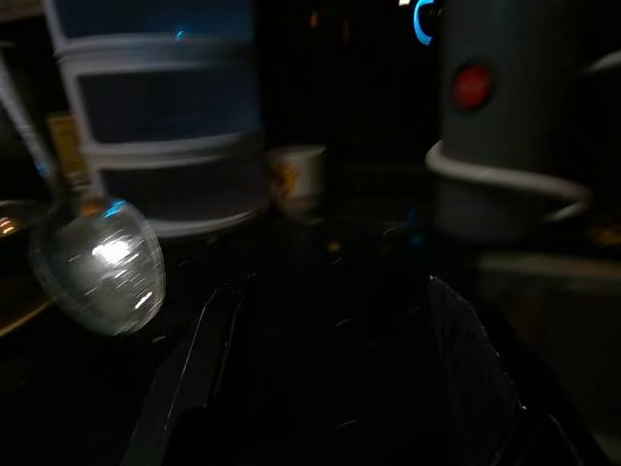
I need to know: is the surface at (212, 305) nearer the camera than the surface at (200, 394) is? no
Of the surface at (96, 83) and the surface at (200, 379), is the latter farther from the camera? no
depth check: the surface at (449, 157) vs the surface at (106, 227), which is farther
Reply in plain English. The surface at (449, 157), I'd say.
Give the 3D distance separating the surface at (449, 157) and the surface at (212, 305). Reply in plain English. About 38.7 cm, straight-line.
What's the distance to the surface at (463, 81) from the camera position? Reply in plain English. It's roughly 38.5 cm from the lens.
What's the 3D distance the surface at (200, 379) to the surface at (463, 81)? Reply in plain English. About 39.5 cm.
